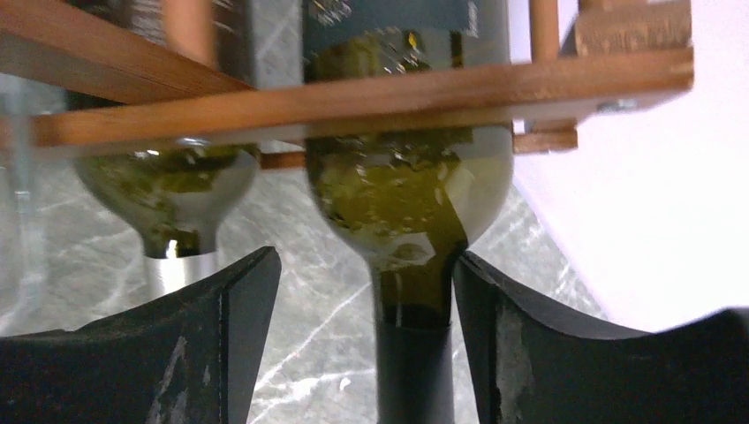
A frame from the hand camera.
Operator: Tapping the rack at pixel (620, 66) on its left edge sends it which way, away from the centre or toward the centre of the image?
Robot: away from the centre
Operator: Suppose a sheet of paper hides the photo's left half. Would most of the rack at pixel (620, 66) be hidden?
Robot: no
